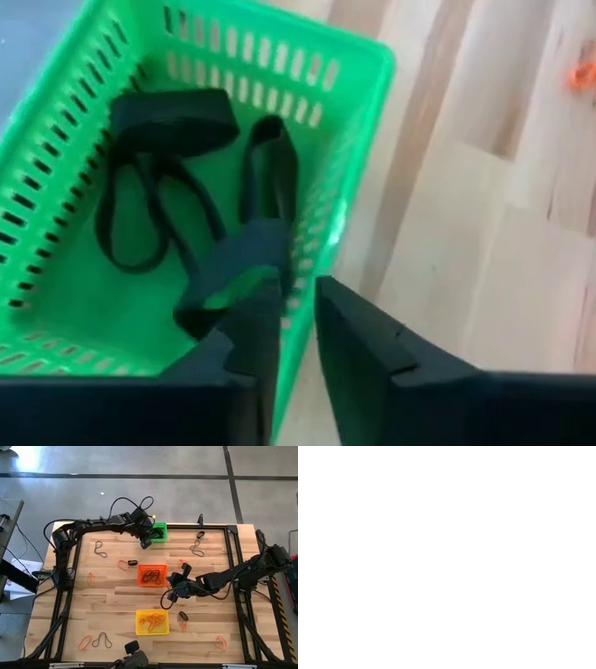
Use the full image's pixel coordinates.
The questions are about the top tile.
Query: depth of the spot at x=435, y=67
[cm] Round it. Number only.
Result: 22
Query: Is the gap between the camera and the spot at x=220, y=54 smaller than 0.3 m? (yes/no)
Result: Yes
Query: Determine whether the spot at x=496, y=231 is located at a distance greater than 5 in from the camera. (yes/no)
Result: Yes
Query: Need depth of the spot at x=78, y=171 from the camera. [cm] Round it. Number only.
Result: 16
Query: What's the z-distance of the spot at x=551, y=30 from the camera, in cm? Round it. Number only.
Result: 24
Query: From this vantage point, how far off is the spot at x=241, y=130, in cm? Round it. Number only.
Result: 19
